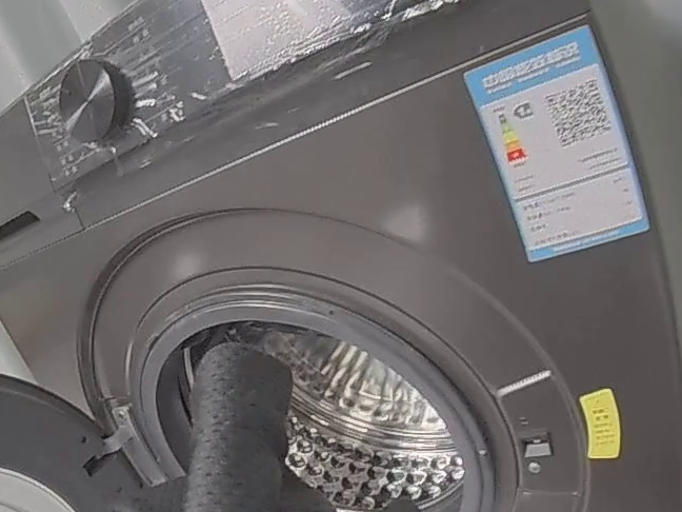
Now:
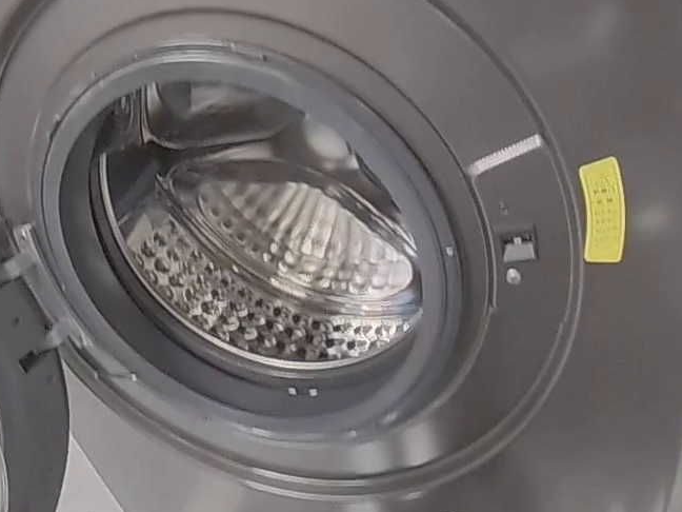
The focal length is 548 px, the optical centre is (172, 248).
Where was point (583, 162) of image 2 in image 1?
[583, 393]
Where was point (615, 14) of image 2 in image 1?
[606, 288]
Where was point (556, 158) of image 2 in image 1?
[562, 387]
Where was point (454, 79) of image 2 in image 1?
[480, 332]
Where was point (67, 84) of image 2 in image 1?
[163, 311]
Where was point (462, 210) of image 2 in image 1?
[491, 421]
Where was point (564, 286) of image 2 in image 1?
[575, 473]
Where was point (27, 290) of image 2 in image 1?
[127, 461]
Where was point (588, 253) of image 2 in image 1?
[591, 453]
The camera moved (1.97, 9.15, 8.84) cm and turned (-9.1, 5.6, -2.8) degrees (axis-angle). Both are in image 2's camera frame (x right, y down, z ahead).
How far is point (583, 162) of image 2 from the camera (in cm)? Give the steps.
Match in image 1: (583, 393)
Lens distortion: too large to triangulate
Depth by eye ≈ 22.3 cm
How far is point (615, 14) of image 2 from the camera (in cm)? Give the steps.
Match in image 1: (606, 288)
Lens distortion: too large to triangulate
Depth by eye ≈ 18.4 cm
